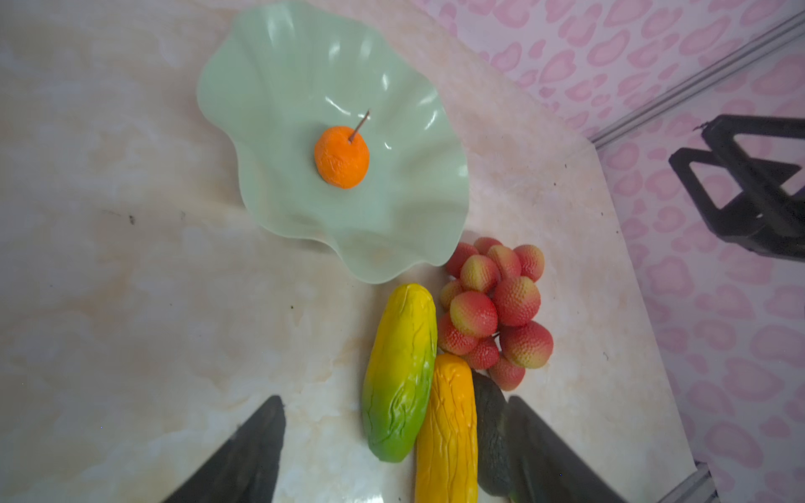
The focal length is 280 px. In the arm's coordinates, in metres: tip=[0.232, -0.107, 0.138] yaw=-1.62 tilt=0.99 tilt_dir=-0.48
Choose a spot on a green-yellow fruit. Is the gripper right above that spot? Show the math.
Green-yellow fruit: pixel (401, 374)
Where the gripper would land: (286, 395)
Error right in the image: about 0.064 m
Error up in the image: about 0.012 m
Image right, in the arm's axes = (cos(yaw), sin(yaw)) = (cos(-1.62), sin(-1.62)) = (-0.049, -0.999)
Image up, in the arm's axes = (-sin(yaw), cos(yaw)) = (0.999, -0.049)
Move = error right * image right + error up * image up = 0.064 * (-0.049, -0.999) + 0.012 * (0.999, -0.049) = (0.009, -0.065) m
New position = tip + move = (0.232, -0.107) + (0.009, -0.065) = (0.241, -0.172) m
Length of the move = sqrt(0.009^2 + (-0.065)^2) = 0.066 m
Lined up (within 0.02 m)? 0.066 >= 0.02, so no
